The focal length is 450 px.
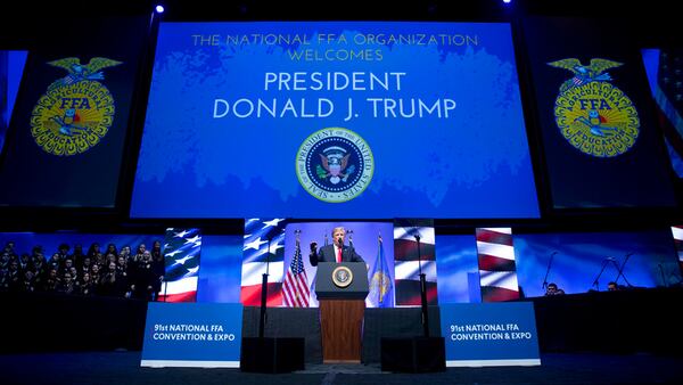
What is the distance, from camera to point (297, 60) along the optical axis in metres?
8.17

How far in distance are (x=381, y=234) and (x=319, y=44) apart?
369 cm

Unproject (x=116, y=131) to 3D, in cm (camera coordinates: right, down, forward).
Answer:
(-388, -105, 774)

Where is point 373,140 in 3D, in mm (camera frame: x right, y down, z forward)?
(546, -872, 7551)

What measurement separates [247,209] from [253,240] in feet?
1.94

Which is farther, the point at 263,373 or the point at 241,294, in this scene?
the point at 241,294

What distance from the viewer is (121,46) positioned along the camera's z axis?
837 centimetres

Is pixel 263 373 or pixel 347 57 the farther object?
pixel 347 57

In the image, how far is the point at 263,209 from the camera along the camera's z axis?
725cm

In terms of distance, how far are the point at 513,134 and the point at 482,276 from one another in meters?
2.46

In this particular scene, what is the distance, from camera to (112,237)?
9016 millimetres

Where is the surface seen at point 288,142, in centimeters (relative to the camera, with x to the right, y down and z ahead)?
(-89, -83, 754)

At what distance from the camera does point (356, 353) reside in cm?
421

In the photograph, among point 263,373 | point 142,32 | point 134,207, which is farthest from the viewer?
point 142,32

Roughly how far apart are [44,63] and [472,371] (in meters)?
8.87

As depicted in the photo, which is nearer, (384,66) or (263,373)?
(263,373)

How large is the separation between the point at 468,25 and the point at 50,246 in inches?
365

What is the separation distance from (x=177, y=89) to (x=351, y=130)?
317 cm

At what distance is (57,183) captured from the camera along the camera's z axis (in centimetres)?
736

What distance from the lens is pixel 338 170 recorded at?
743cm

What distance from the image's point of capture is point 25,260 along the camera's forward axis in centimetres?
811

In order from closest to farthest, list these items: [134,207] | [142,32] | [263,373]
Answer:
[263,373], [134,207], [142,32]

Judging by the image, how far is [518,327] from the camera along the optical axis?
3742 mm
